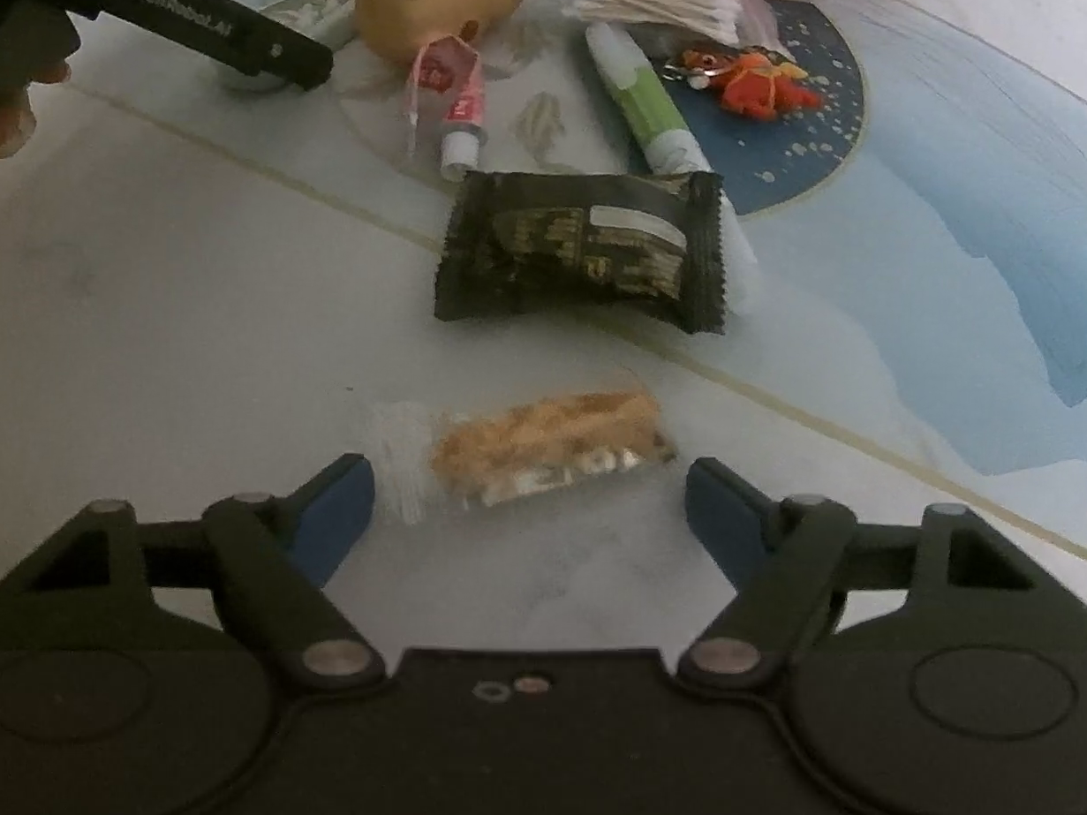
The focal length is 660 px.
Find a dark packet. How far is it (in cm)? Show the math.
Pixel: (530, 243)
Endpoints: (443, 252), (720, 252)
Apparent span = 720 − 443 = 277 px
Actual span ≈ 7.6 cm
Distance = focal length × actual span ÷ apparent span = 660 × 7.6 ÷ 277 = 18.1 cm
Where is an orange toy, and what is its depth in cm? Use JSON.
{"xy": [760, 87], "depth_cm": 23.3}
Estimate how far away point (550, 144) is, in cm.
22.9
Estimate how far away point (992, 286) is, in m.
0.20
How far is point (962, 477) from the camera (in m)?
0.16
